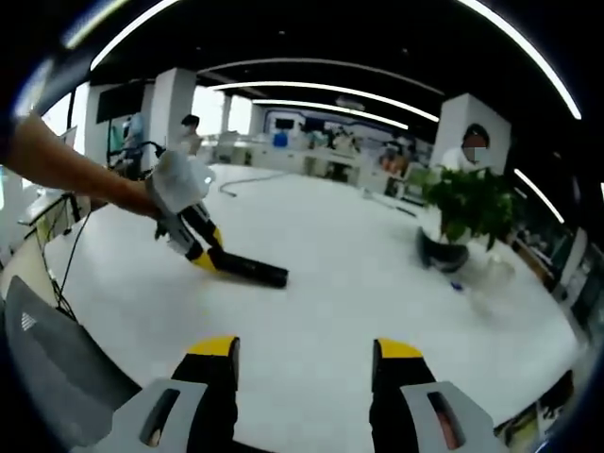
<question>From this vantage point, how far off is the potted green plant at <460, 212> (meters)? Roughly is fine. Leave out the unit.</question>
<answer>0.4</answer>
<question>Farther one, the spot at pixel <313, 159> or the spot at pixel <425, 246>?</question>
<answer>spot at pixel <313, 159></answer>
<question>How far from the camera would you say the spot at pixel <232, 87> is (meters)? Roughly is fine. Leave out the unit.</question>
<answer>3.5</answer>
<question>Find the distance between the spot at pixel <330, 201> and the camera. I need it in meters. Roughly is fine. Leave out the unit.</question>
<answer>0.8</answer>
